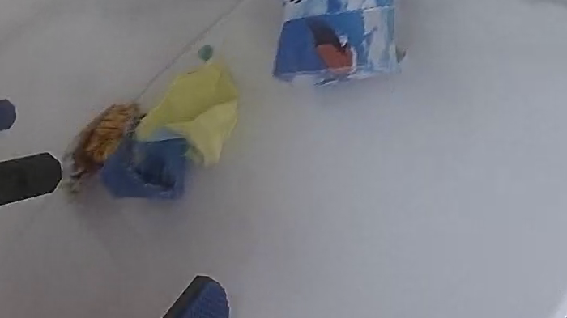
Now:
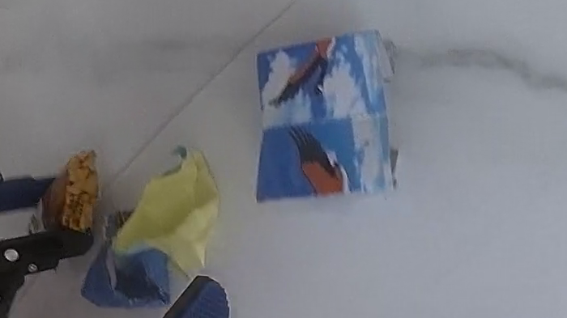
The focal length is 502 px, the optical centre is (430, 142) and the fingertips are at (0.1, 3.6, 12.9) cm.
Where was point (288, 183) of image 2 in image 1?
[303, 61]
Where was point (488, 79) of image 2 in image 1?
out of view
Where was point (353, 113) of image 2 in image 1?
[364, 5]
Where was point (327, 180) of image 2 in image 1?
[338, 57]
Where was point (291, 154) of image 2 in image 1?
[307, 39]
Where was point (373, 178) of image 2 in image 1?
[379, 55]
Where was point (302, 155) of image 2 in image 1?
[317, 39]
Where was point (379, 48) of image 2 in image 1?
out of view
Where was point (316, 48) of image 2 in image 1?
out of view
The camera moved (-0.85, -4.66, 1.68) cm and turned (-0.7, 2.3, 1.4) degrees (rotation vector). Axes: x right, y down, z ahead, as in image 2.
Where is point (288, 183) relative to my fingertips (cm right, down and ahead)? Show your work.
Same point in image 1: (303, 61)
Lens distortion: small
With the camera's turn undone = (303, 61) rotated by (0.7, -2.3, -1.4) degrees = (279, 57)
Disparity in y = 57 - 183 = -126 px
Pixels from centre = 57 - 142 = -85 px
Depth = (focal length * move down - pixels from centre * move ahead) / disparity = (502 * (-4.66) - (-85) * 1.68) / (-126) = (-2339.32 - (-142.8)) / (-126) = -2196.52 / (-126) = 17.4 cm
Right of the camera ≈ -5.1 cm
Down from the camera ≈ 1.5 cm
Offset = (right, down, depth) - fingertips = (-5.1, 1.5, 17.4) - (0.1, 3.6, 12.9) = (-5.2, -2.1, 4.5) cm
If I closed now, would that point be between the fingertips? no
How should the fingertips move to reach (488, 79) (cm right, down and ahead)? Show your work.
Same point in image 1: out of view, so can't triangulate
Estimated depth ≈ 21.4 cm
Right of the camera = (x - centre x) * depth / focal length = (488 - 430) * 21.4 / 502 = 2.5 cm
Down from the camera = (y - centre y) * depth / focal length = (79 - 142) * 21.4 / 502 = -2.7 cm
Offset = (right, down, depth) - fingertips = (2.5, -2.7, 21.4) - (0.1, 3.6, 12.9) = (2.4, -6.3, 8.5) cm
If I closed now, would that point be between the fingertips? no
